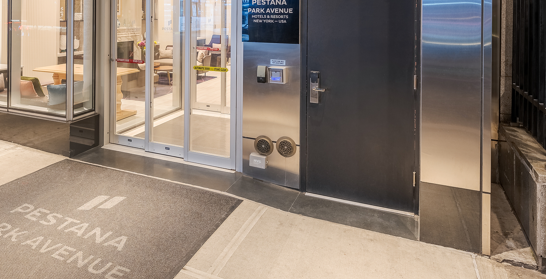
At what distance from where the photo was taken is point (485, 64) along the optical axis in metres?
4.04

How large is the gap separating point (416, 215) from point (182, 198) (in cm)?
240

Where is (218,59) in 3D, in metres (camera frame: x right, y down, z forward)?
(-0.74, -1.05, 5.64)

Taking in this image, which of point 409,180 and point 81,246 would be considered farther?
point 409,180

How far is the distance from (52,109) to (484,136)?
5.40 m

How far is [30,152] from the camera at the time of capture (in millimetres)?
5921

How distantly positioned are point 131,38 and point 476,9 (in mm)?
4400

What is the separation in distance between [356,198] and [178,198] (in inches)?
75.0

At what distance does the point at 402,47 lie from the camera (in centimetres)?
454

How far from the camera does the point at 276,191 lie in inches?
202

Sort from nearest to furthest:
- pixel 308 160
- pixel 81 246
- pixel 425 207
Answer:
pixel 81 246 < pixel 425 207 < pixel 308 160

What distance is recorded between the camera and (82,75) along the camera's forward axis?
19.7 feet

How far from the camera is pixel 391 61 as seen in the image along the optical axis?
4.59 metres

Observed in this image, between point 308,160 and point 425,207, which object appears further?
point 308,160

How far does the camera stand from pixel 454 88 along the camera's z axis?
4.12 metres

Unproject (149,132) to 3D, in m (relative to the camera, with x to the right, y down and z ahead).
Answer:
(-1.83, -0.12, 6.24)

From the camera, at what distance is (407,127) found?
4.65 m

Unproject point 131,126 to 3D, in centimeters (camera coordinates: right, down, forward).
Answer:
(-222, -20, 656)

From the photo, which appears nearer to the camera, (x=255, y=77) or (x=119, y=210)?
(x=119, y=210)

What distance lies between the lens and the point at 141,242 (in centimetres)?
378

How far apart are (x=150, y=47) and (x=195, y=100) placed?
100cm

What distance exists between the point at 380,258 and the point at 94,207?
2733mm

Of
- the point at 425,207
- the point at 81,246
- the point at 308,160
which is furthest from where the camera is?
the point at 308,160
